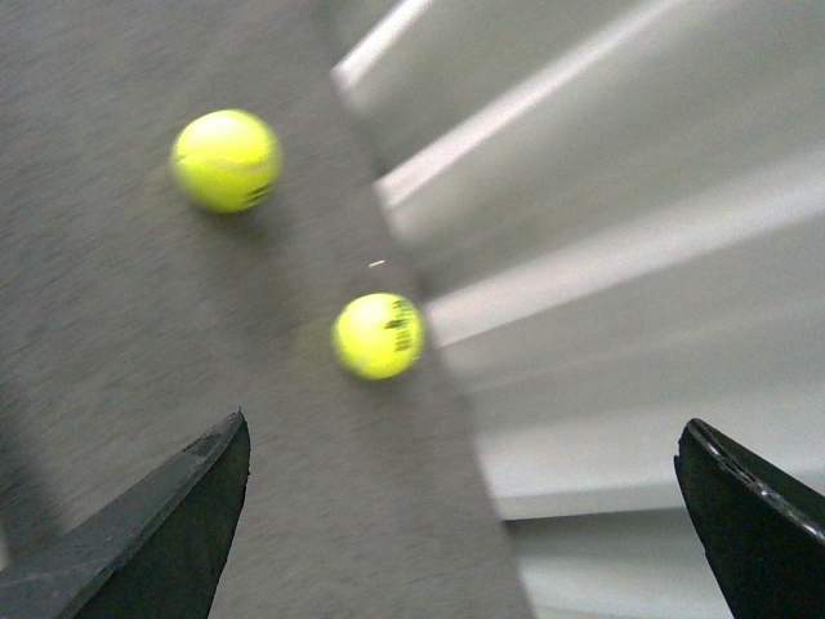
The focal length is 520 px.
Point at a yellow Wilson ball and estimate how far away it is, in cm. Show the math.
Location: (379, 329)
Opposite edges: (365, 297), (392, 375)
Apparent size = sqrt((392 - 365)**2 + (375 - 297)**2) = 83 px
Physical size ~ 6.9 cm
Depth = focal length * physical size / apparent size = 520 * 6.9 / 83 = 43.2 cm
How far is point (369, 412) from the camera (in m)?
0.459
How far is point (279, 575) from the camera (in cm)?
35.0
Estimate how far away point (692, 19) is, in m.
0.337
